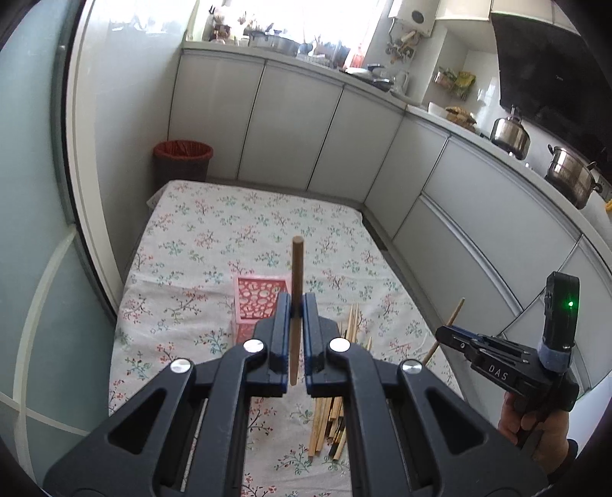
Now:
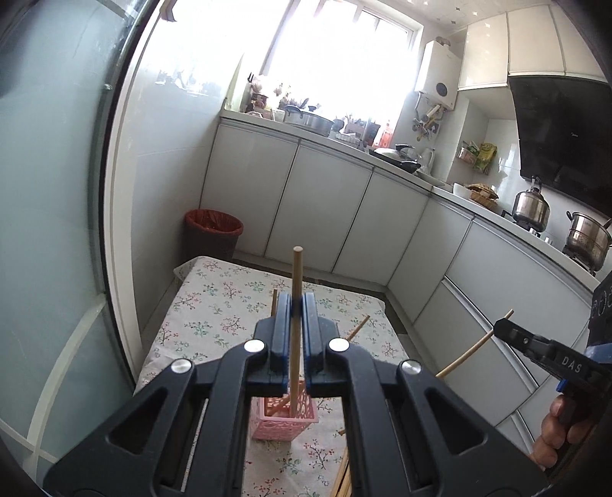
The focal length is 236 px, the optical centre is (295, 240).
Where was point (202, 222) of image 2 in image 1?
[172, 152]
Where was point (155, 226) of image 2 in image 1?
[123, 162]
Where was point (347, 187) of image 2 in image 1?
[317, 104]
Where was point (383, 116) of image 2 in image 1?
[355, 39]
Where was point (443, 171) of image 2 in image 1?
[418, 93]
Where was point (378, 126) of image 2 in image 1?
[348, 49]
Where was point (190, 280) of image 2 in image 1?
[161, 203]
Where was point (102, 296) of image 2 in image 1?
[72, 226]
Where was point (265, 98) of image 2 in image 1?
[228, 28]
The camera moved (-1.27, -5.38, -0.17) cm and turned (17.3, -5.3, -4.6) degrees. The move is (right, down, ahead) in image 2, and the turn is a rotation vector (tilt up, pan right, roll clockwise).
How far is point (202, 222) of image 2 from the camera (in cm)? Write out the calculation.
Match in image 1: (172, 152)
Lens distortion: too large to triangulate
Depth ≈ 104.5 cm
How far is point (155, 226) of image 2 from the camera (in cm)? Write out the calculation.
Match in image 1: (123, 162)
Lens distortion: too large to triangulate
Depth ≈ 64.3 cm
